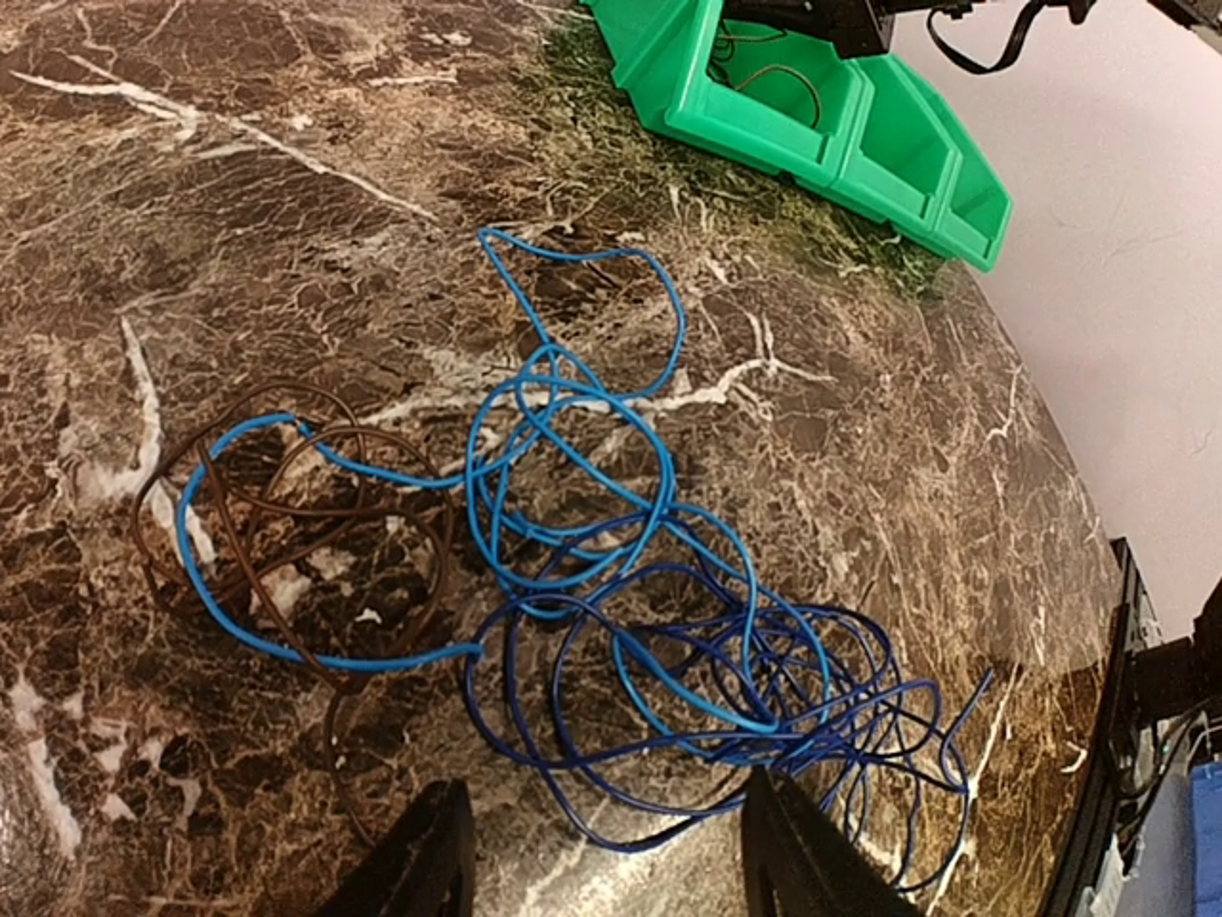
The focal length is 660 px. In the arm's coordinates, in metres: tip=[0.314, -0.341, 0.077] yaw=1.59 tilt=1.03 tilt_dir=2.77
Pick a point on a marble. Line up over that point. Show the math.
Marble: pixel (249, 190)
Where the gripper would land: (466, 798)
Error right in the picture ≈ -0.091 m
Error up in the picture ≈ 0.159 m
Picture right, in the arm's axes = (cos(yaw), sin(yaw)) = (cos(1.59), sin(1.59)) = (-0.019, 1.000)
Picture up, in the arm's axes = (-sin(yaw), cos(yaw)) = (-1.000, -0.019)
Move = error right × picture right + error up × picture up = -0.091 × (-0.019, 1.000) + 0.159 × (-1.000, -0.019) = (-0.157, -0.094) m
Target = tip + move = (0.314, -0.341) + (-0.157, -0.094) = (0.157, -0.435) m
Distance to move = √((-0.157)² + (-0.094)²) = 0.183 m
Lined up before the move (within 0.02 m)? 0.183 ≥ 0.02, so no
